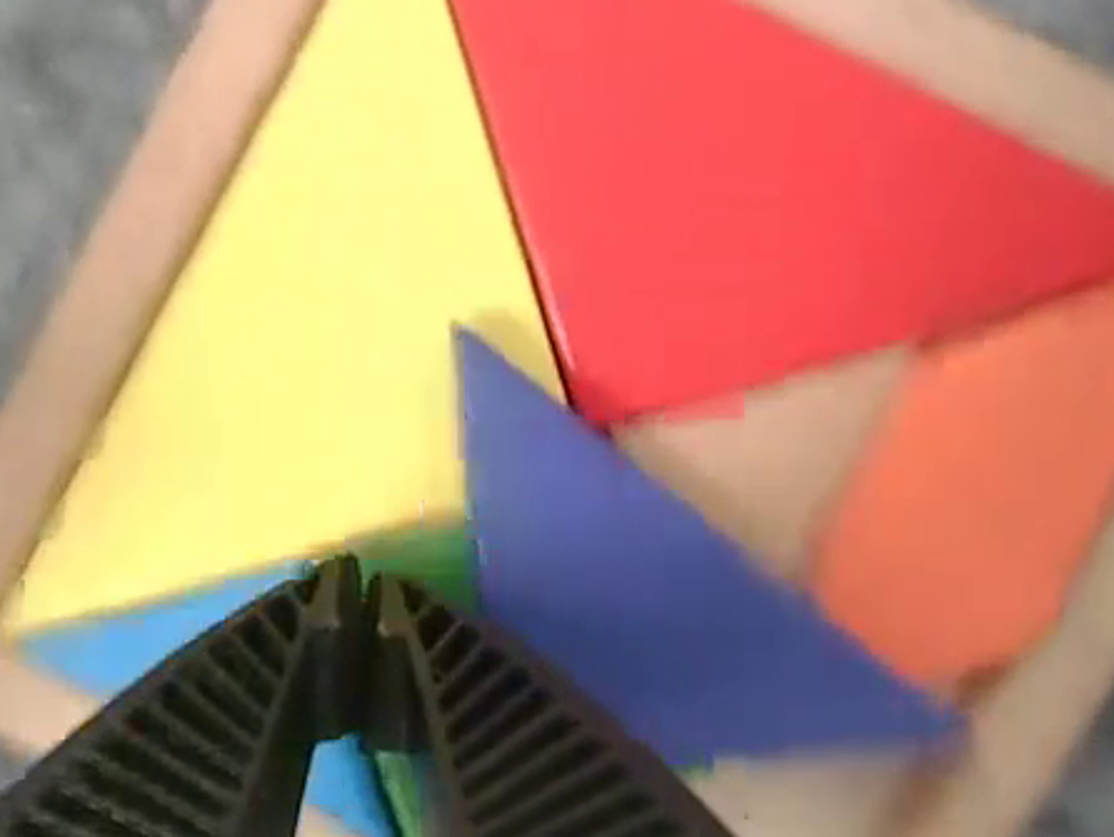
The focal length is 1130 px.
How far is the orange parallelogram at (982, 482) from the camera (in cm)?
12.0
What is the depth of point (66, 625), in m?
0.130
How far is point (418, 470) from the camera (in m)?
0.126
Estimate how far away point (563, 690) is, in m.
0.103
